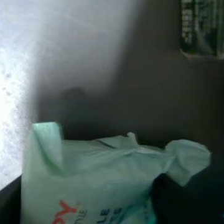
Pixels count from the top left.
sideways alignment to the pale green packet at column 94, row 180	0.1 inches to the right
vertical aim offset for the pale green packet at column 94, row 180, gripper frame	0.7 inches up
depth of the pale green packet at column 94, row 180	2.9 inches
